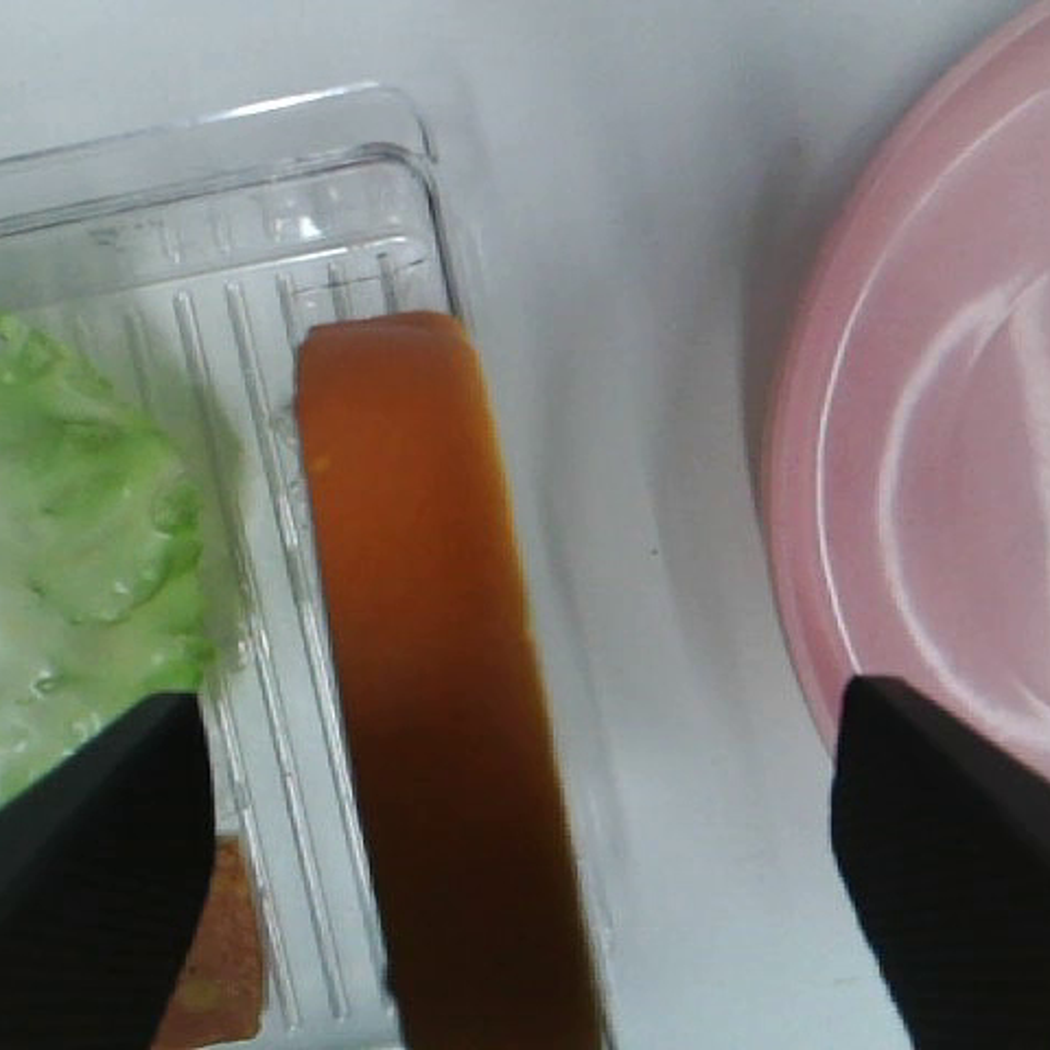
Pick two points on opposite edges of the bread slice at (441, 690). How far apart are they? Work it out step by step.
Real span ≈ 1.8 cm
Endpoints: (343, 708), (539, 674)
Apparent span = sqrt((539 - 343)^2 + (708 - 674)^2) = 199 px
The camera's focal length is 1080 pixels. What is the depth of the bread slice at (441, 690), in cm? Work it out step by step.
Depth = focal length * real span / apparent span = 1080 * 1.8 / 199 = 9.8 cm
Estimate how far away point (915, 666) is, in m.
0.224
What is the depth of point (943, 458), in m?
0.223
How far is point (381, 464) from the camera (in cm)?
9.8
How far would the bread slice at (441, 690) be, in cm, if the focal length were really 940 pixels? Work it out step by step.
Depth = focal length * real span / apparent span = 940 * 1.8 / 199 = 8.5 cm
